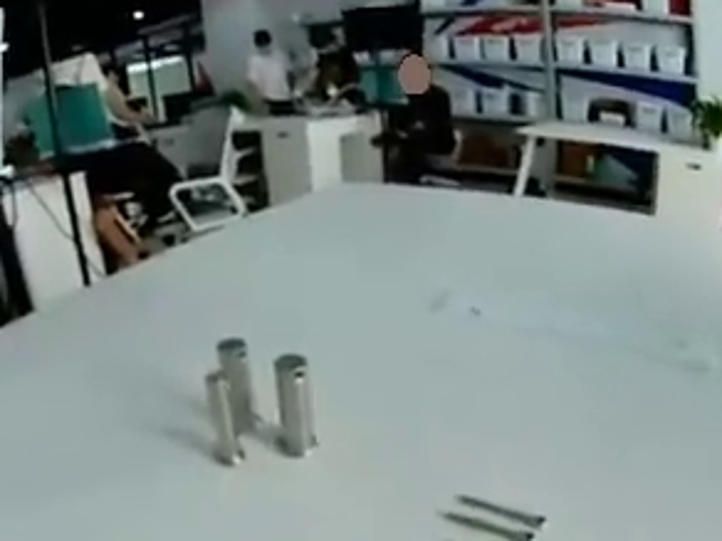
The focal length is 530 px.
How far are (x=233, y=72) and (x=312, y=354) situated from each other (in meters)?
5.846

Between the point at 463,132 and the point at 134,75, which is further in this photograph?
the point at 134,75

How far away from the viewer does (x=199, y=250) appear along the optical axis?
0.763 m

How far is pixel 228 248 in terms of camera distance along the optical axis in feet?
2.508

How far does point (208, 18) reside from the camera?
18.429 feet

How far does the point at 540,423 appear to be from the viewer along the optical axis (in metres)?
0.349

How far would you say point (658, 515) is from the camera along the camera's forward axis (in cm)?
25.5

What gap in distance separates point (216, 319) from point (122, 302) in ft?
0.470

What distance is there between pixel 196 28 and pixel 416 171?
3477 mm

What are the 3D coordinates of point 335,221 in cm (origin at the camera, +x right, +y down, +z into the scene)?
(-4.2, -8.3, 88.6)

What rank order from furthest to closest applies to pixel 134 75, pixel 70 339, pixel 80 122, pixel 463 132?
pixel 134 75 → pixel 463 132 → pixel 80 122 → pixel 70 339

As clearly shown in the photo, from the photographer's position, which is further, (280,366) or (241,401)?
(241,401)

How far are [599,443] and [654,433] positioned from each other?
5.1cm

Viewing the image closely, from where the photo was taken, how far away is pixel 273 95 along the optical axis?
4.376 m

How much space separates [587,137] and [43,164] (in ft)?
9.137

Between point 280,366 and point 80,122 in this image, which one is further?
point 80,122

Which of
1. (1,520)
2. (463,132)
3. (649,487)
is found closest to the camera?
(1,520)

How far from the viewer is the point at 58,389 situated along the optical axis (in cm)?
38.9

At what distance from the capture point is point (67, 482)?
0.280m

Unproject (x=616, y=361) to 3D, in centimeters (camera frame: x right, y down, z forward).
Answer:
(23.2, 7.2, 42.5)

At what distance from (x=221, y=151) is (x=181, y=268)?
6.857 feet

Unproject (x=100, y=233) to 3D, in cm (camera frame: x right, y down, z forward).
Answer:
(-114.9, -18.8, 213.7)

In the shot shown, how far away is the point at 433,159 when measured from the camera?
14.198ft
